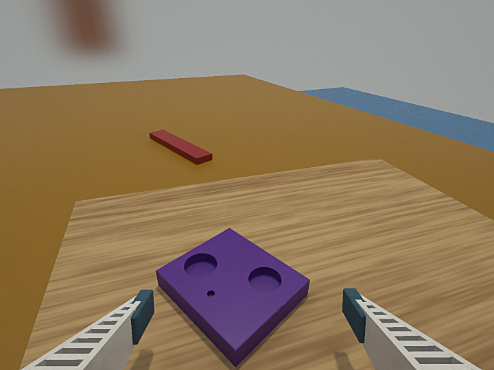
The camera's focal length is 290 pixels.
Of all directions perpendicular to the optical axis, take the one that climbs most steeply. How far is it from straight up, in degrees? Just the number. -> 29
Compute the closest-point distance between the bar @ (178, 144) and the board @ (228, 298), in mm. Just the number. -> 163
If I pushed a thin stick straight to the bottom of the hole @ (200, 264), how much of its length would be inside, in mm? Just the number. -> 8
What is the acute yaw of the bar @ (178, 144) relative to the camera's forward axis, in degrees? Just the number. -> 43
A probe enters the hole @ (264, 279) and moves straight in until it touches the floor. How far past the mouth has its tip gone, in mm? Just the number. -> 7
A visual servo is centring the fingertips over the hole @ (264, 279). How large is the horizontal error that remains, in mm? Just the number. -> 34
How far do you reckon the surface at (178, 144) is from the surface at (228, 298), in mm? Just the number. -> 290
